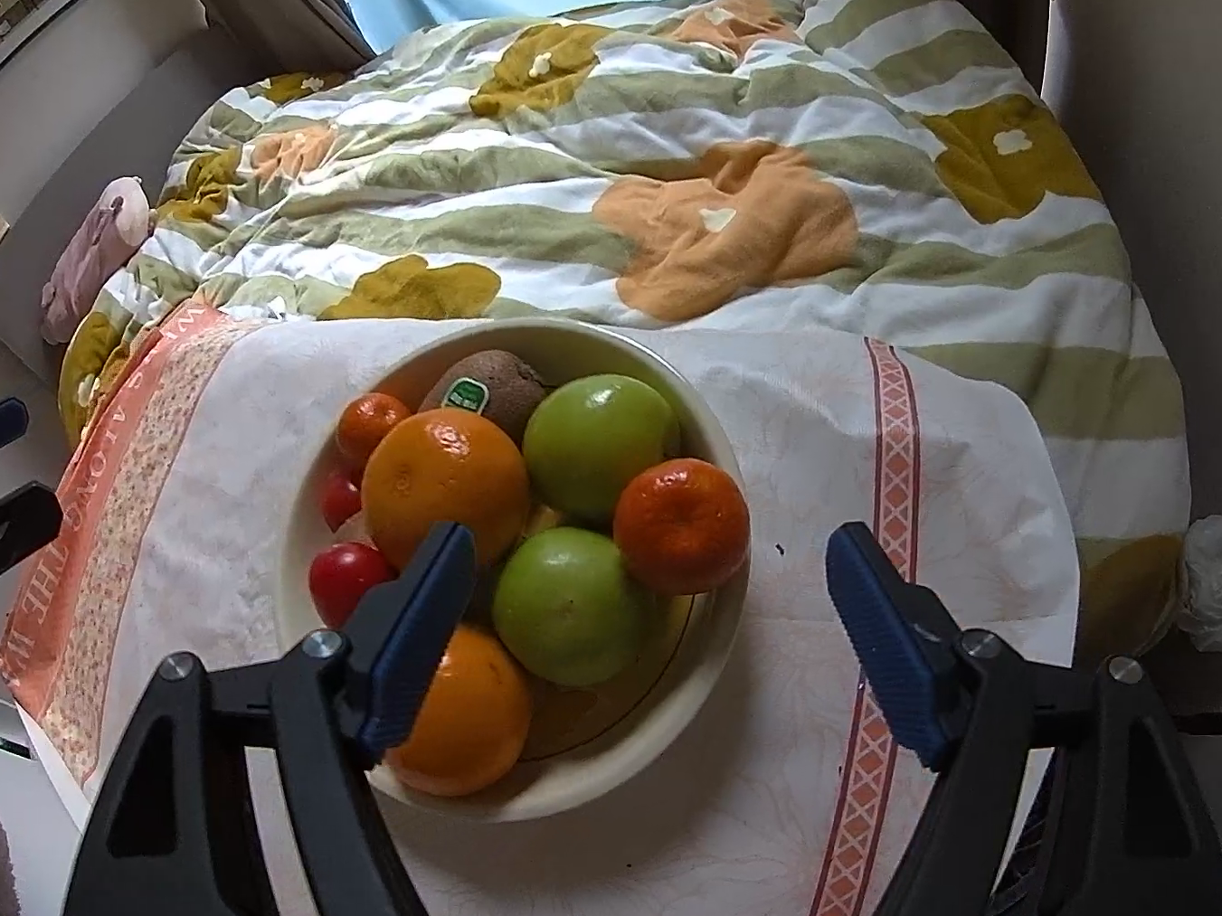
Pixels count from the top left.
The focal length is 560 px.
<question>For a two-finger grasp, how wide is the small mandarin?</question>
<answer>3.8 cm</answer>
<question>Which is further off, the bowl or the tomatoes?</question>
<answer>the bowl</answer>
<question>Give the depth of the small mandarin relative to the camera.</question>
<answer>14.8 cm</answer>
